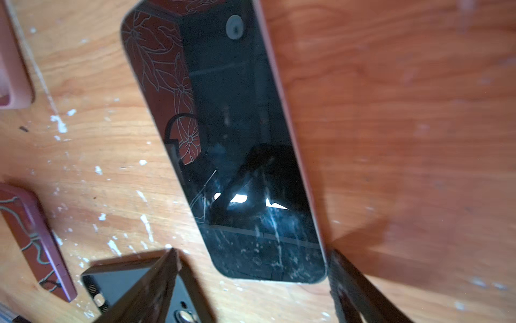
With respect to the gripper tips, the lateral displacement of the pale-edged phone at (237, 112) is 0.6 cm to the left.
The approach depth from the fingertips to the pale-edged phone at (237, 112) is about 2.4 cm.
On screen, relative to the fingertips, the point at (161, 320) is lower.
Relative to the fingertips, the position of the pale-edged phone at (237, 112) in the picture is higher.
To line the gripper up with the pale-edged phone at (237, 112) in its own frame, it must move 6.6 cm up.
